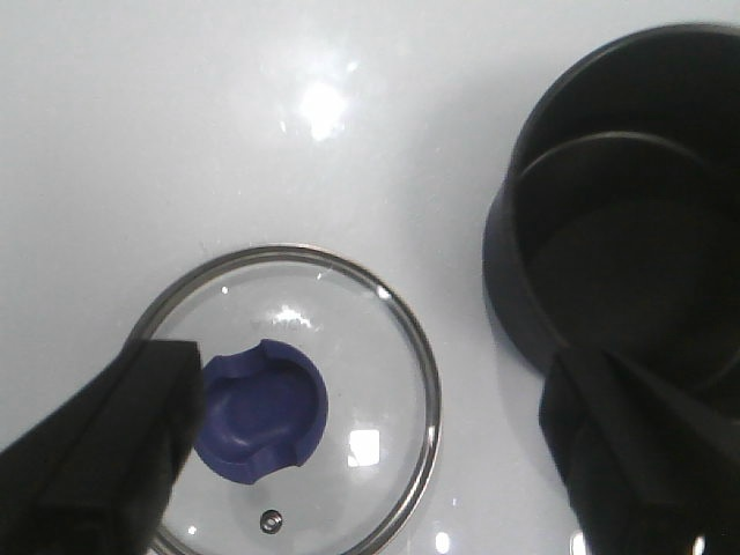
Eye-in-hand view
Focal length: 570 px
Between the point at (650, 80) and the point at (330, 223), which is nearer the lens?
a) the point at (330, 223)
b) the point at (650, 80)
b
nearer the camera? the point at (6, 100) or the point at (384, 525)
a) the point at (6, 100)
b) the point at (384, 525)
b
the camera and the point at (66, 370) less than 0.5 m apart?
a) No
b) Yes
b
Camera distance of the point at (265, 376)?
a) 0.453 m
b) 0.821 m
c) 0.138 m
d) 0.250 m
d
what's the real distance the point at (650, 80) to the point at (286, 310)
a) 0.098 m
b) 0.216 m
b
